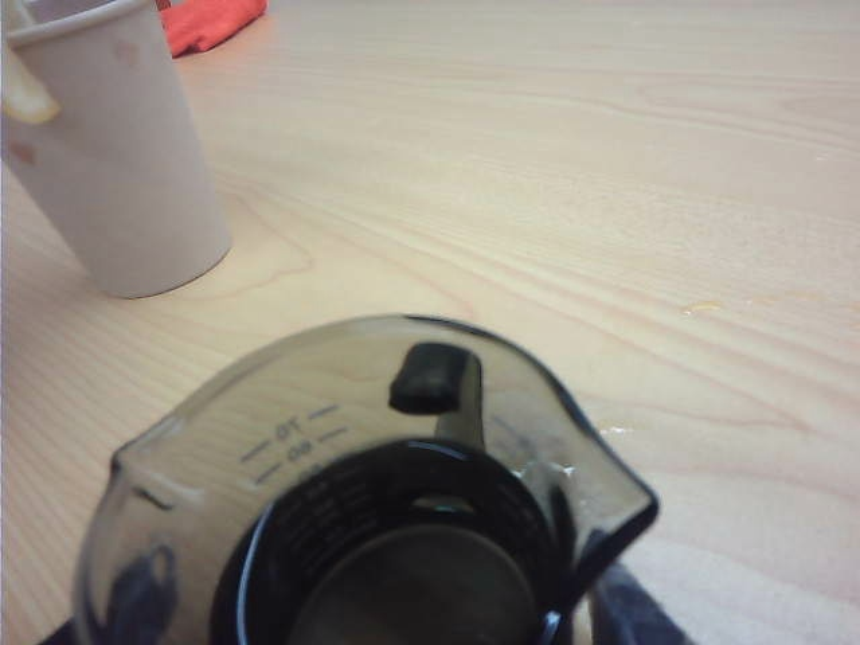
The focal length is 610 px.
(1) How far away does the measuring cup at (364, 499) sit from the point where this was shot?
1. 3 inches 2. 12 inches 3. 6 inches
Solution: 3
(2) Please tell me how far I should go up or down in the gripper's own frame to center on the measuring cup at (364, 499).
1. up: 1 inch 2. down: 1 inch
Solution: 2
